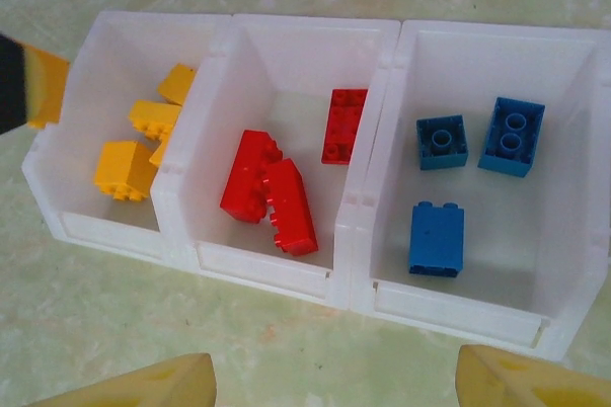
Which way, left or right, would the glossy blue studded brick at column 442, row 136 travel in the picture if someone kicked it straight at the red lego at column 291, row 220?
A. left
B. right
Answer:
A
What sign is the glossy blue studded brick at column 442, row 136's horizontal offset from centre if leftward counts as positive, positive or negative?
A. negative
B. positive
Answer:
A
